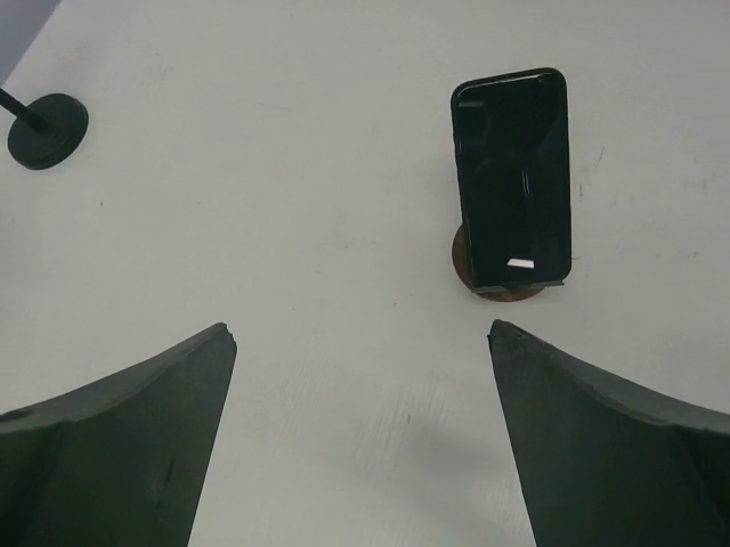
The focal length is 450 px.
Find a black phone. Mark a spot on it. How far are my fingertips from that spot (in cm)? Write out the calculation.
Where the fingertips would meet: pixel (362, 332), depth ≈ 14.9 cm
Black phone: pixel (510, 116), depth ≈ 30.0 cm
Forward = object depth − fingertip depth = 30.0 − 14.9 = 15.1 cm
Right of the fingertips ≈ 9.9 cm
Down from the fingertips ≈ -12.8 cm
Straight-line distance = √(forward² + right² + down²) = √(15.1² + 9.9² + (-12.8)²) = 22.1 cm
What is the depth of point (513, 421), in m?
0.127
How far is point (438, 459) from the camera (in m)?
0.358
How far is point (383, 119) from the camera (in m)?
0.480
